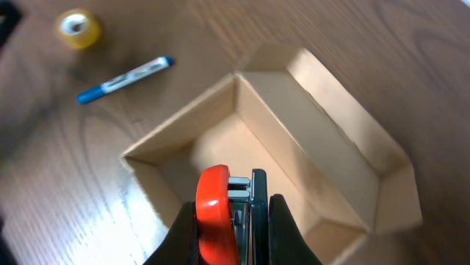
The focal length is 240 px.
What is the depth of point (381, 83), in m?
0.348
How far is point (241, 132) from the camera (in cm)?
32.9
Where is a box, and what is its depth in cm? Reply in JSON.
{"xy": [277, 121], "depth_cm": 23.6}
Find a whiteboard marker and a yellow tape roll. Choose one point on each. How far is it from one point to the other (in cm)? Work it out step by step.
Whiteboard marker: pixel (157, 65), depth ~ 35.1 cm
Yellow tape roll: pixel (77, 26), depth ~ 34.8 cm
Gap in the image plane ~ 13.1 cm
Depth gap = 35.1 - 34.8 = 0.3 cm
Distance = sqrt(gap in the image plane**2 + depth gap**2) = sqrt(13.1**2 + 0.3**2) = 13.1 cm
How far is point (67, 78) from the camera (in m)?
0.352
